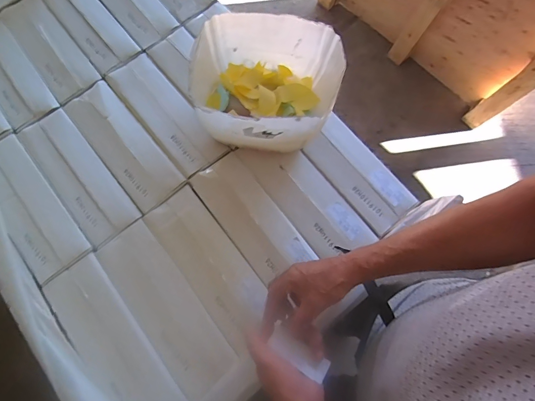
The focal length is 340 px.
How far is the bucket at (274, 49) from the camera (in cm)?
62.7
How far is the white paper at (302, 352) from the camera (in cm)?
46.9
